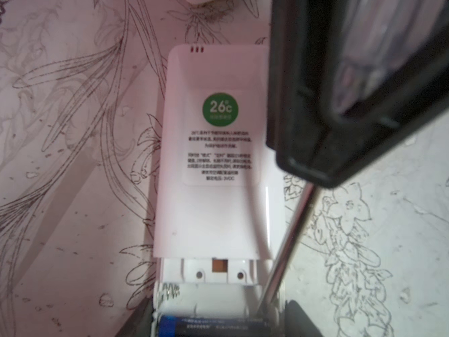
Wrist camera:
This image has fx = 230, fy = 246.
How far ahead of the fingertips, along the approach axis, is the green sticker at (221, 105)?
4.2 centimetres.
Should the hand be moved left or right to match up with the dark blue-black battery at (180, 331)?
Left.
wrist cam says up or down from the gripper's centerline for the green sticker at (221, 105)?
Up.
